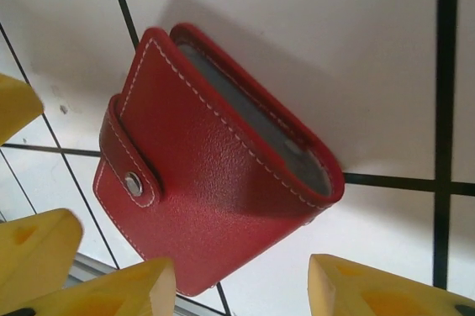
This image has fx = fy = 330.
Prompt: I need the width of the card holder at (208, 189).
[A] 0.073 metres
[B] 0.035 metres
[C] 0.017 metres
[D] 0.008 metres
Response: A

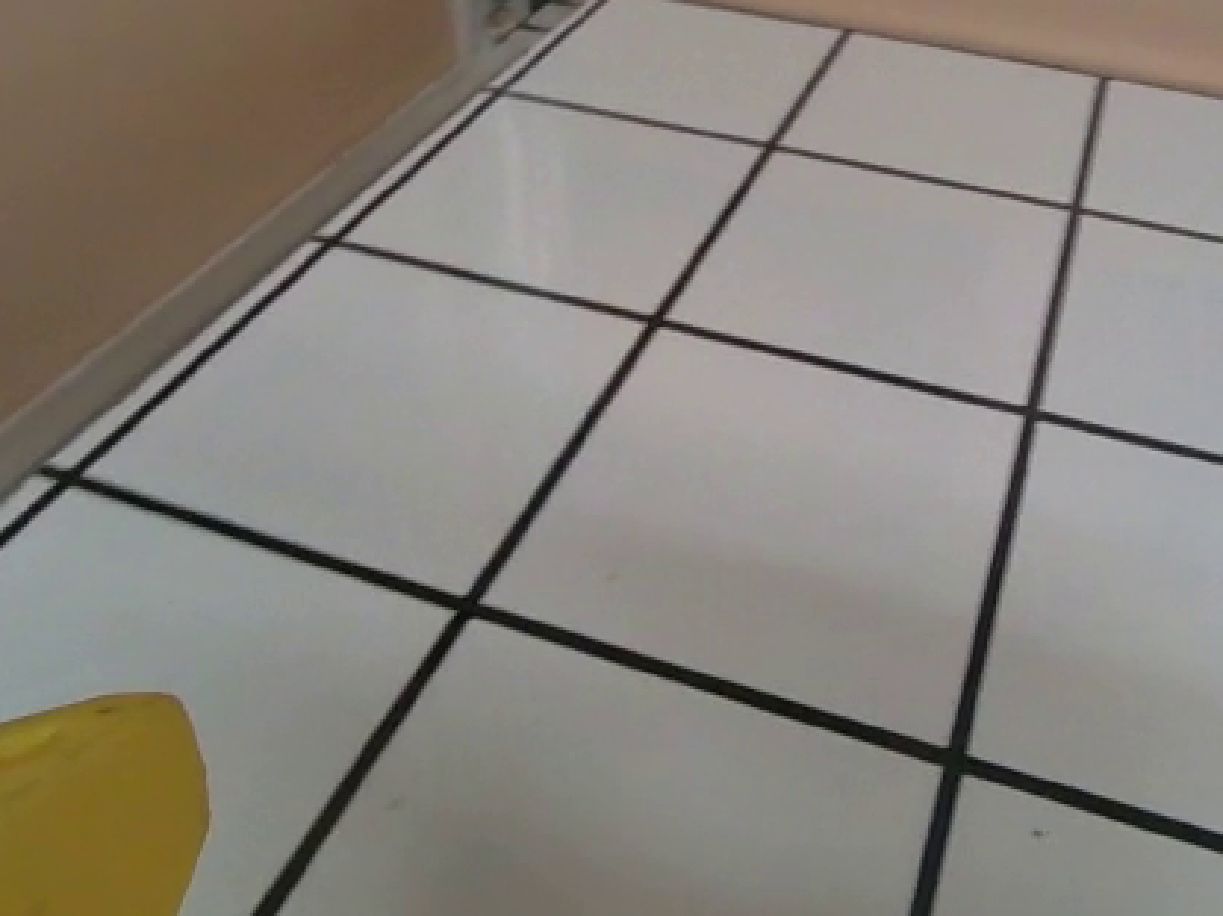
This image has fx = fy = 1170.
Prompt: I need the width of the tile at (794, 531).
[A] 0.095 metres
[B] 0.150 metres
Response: A

